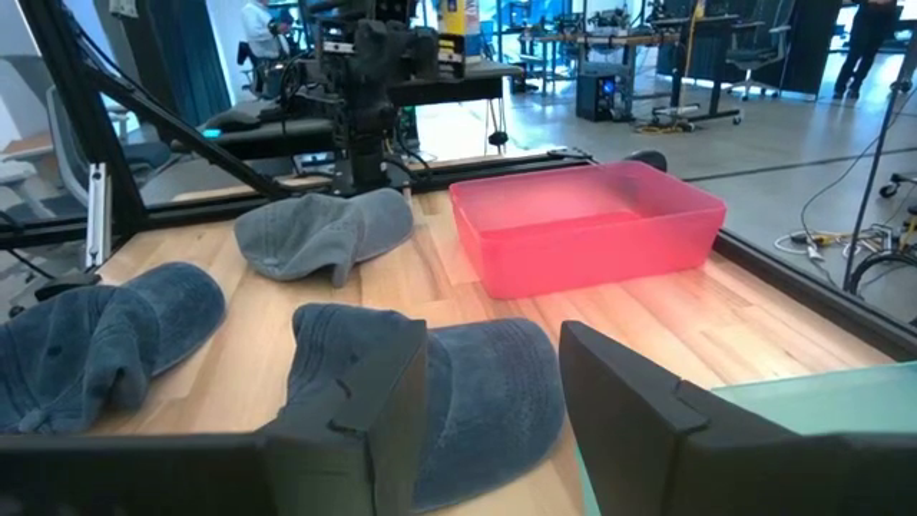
Question: Based on this wrist cam shot, is the blue hat at pixel (x=101, y=370) left of where the TCP is now?
[1] No [2] Yes
Answer: [2] Yes

Question: How far must the jaws travel forward to reach the level of the blue hat at pixel (x=101, y=370)?
[1] 170 millimetres [2] 366 millimetres
Answer: [1] 170 millimetres

